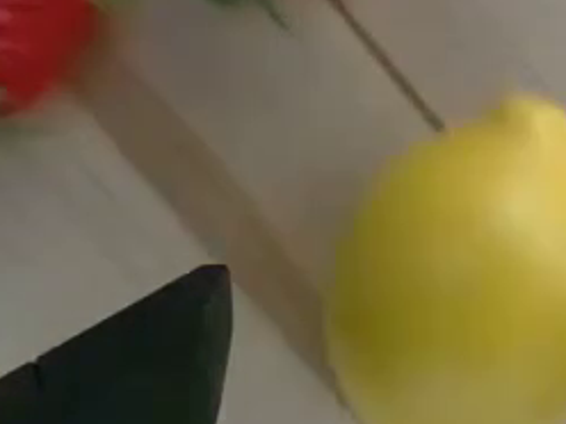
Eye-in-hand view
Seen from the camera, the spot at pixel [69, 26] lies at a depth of 5 inches.
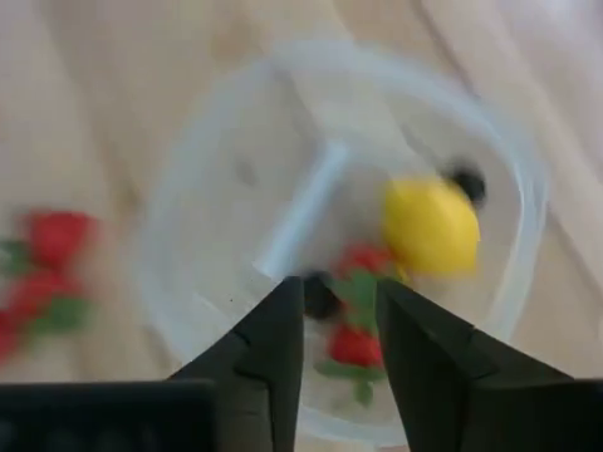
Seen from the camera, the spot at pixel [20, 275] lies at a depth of 9 inches.
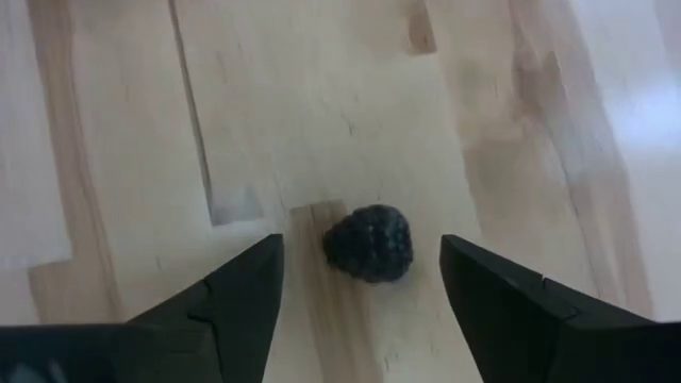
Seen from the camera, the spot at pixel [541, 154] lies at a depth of 5 inches.
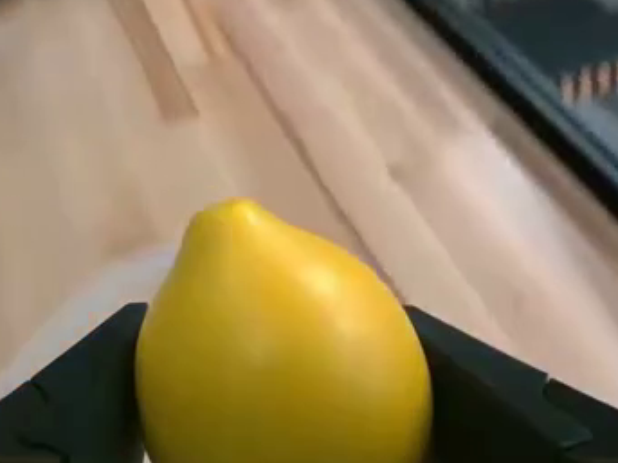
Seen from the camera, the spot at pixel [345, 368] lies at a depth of 3 inches.
